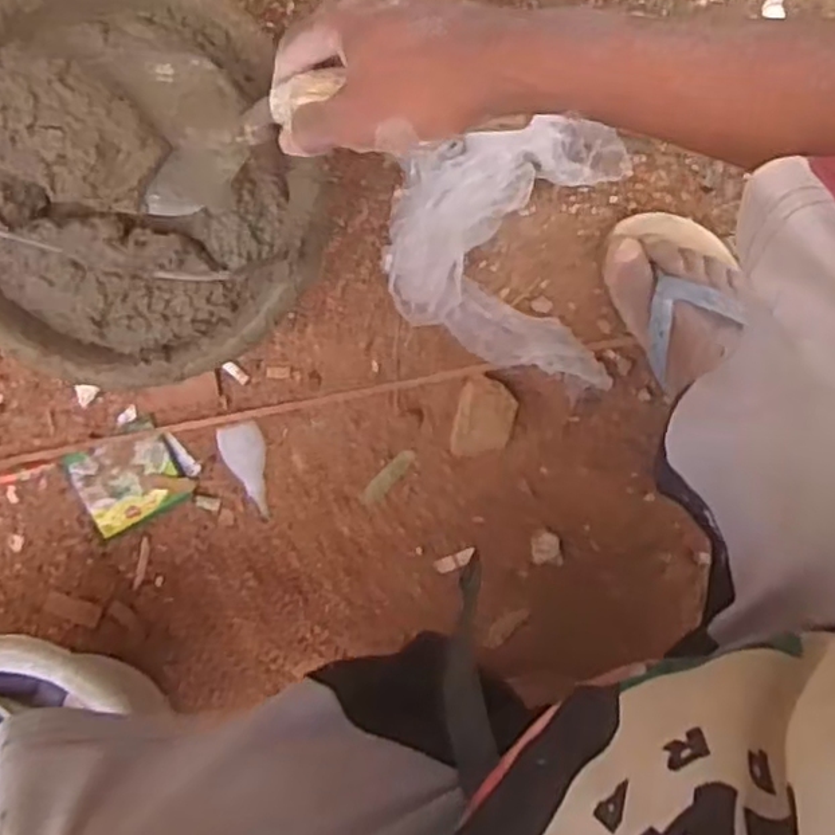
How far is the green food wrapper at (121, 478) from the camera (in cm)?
69.8
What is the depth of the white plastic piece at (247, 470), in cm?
70.8
